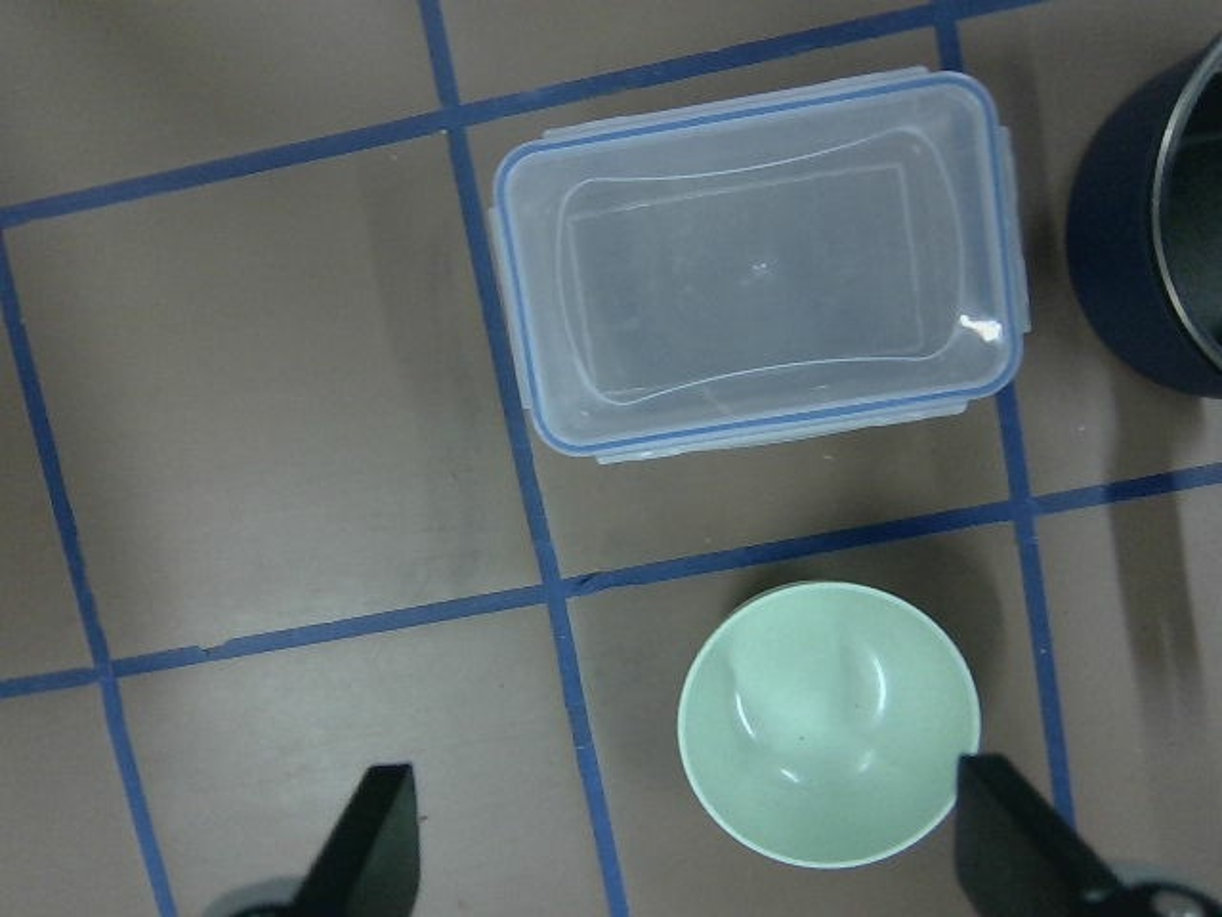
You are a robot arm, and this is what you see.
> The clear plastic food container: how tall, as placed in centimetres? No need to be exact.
8 cm
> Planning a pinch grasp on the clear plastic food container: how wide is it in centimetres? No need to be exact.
14 cm
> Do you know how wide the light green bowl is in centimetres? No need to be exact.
14 cm
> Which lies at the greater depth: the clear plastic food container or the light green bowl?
the light green bowl
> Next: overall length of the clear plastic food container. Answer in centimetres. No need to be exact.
21 cm
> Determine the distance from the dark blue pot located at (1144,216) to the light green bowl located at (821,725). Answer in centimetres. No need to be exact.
28 cm
